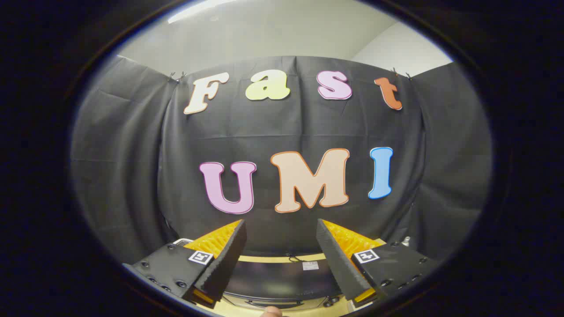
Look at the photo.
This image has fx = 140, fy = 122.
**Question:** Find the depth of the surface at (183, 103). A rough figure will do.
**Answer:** 62 cm.

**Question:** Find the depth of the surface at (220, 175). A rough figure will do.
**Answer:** 62 cm.

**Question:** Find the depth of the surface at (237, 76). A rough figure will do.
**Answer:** 63 cm.

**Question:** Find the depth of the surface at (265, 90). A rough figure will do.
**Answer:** 63 cm.

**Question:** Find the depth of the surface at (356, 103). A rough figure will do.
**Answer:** 64 cm.

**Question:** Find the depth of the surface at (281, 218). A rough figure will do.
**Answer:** 63 cm.

